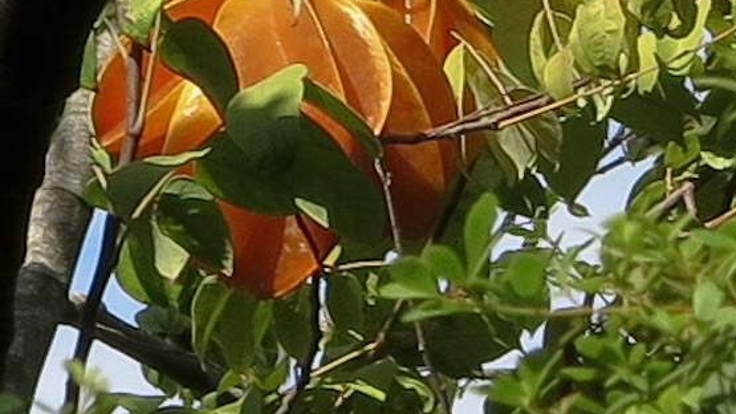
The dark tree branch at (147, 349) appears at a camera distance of 1.38m.
